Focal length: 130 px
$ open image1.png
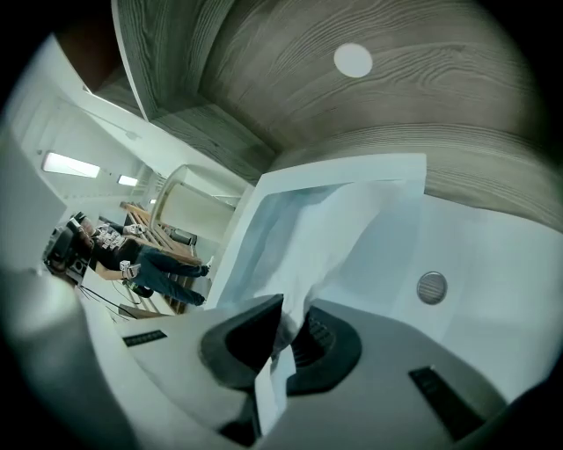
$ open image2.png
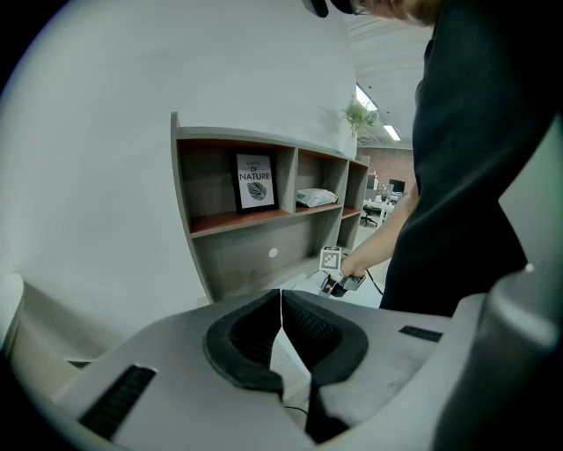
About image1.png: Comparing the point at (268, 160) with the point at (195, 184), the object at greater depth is the point at (195, 184).
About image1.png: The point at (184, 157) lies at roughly 820mm from the camera.
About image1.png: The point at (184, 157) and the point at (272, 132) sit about 934mm from each other.
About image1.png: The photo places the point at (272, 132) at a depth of 303mm.
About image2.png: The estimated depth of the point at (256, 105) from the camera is 351mm.
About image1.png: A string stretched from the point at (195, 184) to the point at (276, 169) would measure 2280mm.
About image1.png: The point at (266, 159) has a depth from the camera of 376mm.
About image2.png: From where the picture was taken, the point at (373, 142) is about 3269mm away.
